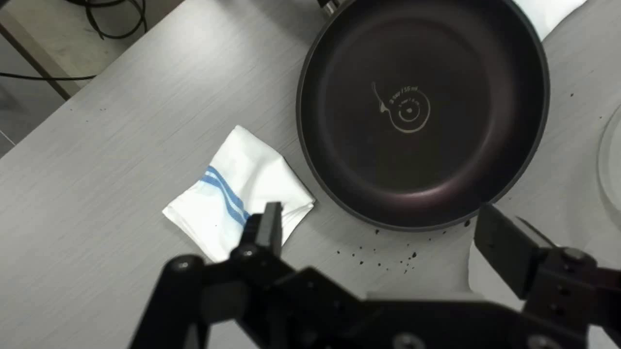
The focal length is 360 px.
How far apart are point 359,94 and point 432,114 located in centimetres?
10.3

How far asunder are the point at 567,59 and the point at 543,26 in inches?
2.76

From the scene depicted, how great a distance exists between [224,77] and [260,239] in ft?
1.21

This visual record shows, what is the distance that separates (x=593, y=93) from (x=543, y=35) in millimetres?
125

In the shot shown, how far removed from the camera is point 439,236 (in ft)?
1.71

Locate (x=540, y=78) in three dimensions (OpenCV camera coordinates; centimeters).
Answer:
(25.7, -10.9, 40.0)

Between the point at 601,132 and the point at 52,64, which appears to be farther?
the point at 52,64

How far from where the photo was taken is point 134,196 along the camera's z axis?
47.2 cm

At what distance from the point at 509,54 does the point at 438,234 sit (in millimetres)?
255

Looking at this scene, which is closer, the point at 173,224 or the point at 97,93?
the point at 97,93

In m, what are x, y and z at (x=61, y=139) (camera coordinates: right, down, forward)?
(-0.315, -0.045, 0.449)

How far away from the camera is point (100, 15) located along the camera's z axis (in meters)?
1.21

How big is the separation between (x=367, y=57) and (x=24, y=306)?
22.65 inches

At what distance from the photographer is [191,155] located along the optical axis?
1.532 ft

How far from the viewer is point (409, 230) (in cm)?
45.2

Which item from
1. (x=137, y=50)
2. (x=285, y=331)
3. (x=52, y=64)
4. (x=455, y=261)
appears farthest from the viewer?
(x=52, y=64)

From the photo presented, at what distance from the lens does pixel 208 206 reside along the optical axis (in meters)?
0.48

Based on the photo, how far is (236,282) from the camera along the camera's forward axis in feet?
0.36

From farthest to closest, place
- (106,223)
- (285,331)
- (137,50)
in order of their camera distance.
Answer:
(106,223)
(137,50)
(285,331)

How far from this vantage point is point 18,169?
452 millimetres

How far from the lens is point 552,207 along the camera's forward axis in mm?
534

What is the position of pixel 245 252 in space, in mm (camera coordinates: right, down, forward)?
(-21, 24, 112)
